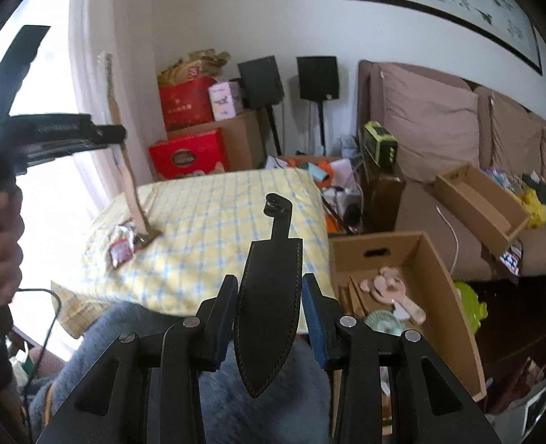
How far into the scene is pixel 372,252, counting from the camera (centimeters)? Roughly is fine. 47 centimeters.
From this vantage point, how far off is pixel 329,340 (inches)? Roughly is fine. 3 inches.
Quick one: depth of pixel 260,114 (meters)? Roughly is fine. 1.03 meters.
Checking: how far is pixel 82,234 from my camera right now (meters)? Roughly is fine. 0.44 meters.
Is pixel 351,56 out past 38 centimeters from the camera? Yes.
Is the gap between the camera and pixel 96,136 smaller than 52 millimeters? No.
